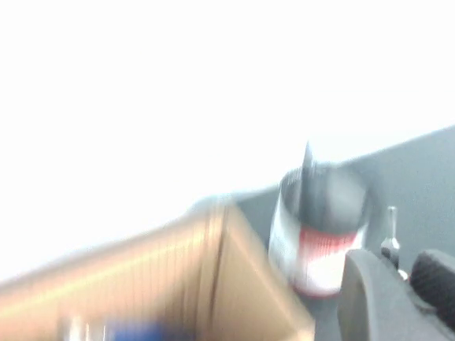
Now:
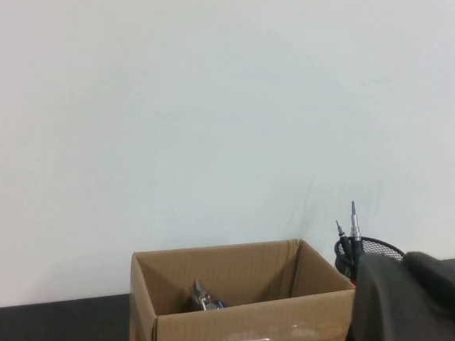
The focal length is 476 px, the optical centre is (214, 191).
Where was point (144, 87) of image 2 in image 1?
out of view
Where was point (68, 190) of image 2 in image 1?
out of view
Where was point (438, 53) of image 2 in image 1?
out of view
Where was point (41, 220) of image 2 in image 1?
out of view
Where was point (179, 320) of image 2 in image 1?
out of view
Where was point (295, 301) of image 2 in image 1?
out of view
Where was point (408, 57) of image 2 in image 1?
out of view
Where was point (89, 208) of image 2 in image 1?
out of view
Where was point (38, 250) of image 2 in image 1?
out of view
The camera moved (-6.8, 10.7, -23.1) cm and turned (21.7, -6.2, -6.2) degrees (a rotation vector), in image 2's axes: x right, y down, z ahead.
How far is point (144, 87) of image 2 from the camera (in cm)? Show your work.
Match in image 1: out of view, so can't triangulate
Estimated depth: about 53.8 cm
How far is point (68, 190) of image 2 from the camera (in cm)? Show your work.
Match in image 1: out of view, so can't triangulate
Estimated depth: about 56.0 cm
